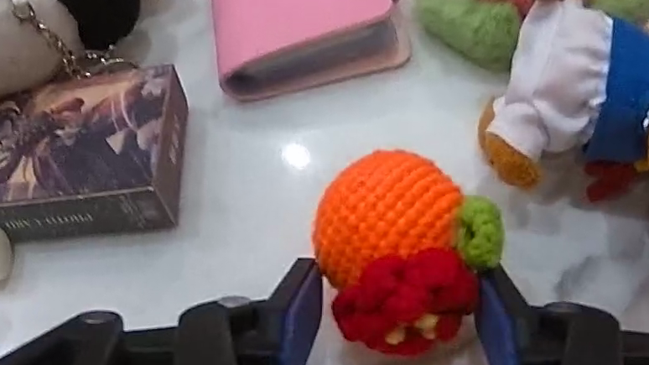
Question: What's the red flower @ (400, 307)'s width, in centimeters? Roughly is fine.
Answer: I'd estimate 3 cm.

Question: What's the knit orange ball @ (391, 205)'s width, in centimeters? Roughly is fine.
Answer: I'd estimate 3 cm.

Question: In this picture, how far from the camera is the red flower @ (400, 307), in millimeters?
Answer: The red flower @ (400, 307) sits about 122 mm away.

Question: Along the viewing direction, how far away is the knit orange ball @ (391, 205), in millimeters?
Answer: 133 mm or so.

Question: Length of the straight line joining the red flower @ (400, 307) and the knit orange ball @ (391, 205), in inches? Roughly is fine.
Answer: The distance is about 1 in.

